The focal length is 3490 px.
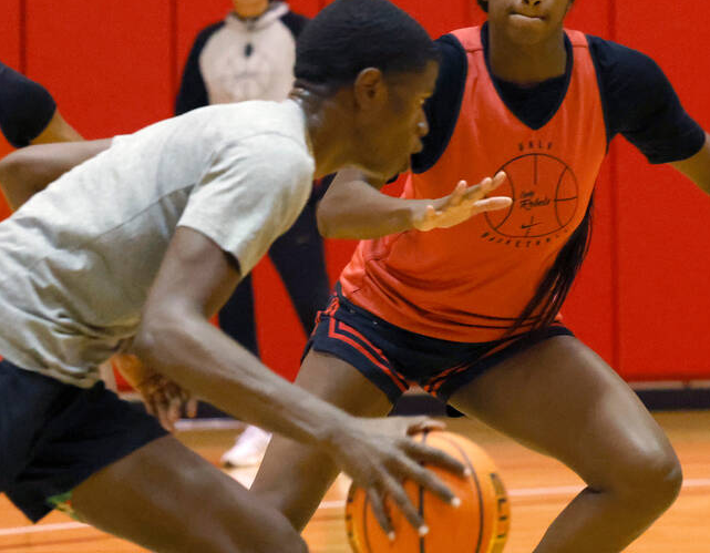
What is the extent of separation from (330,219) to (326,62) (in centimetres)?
137

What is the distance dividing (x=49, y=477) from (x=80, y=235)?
41 centimetres

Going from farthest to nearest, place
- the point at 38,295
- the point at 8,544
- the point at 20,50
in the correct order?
the point at 20,50, the point at 8,544, the point at 38,295

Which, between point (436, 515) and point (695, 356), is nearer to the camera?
point (436, 515)

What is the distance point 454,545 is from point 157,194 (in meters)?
1.01

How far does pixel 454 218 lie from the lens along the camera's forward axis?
6.15 meters

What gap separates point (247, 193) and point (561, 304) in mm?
2481

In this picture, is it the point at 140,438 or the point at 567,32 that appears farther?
the point at 567,32

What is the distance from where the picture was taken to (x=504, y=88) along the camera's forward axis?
285 inches

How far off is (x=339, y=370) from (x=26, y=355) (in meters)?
1.81

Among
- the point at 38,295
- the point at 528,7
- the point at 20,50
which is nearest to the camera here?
the point at 38,295

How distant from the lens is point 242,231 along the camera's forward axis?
493 centimetres

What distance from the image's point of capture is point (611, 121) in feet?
24.1

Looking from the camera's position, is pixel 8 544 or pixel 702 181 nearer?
pixel 702 181

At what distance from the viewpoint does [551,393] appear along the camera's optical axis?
7067 mm

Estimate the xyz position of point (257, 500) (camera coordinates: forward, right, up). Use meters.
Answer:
(5.37, -0.15, -0.34)

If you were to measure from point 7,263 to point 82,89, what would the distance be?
13.3m

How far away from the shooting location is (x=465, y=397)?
732cm

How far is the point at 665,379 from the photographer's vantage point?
19766 mm

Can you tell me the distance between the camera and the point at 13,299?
535 cm

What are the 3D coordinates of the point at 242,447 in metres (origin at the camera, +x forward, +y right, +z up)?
(14.93, -0.48, -0.73)

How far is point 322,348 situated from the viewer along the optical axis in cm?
721

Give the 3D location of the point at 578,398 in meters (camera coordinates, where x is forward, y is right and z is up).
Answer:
(7.02, 0.45, -0.25)
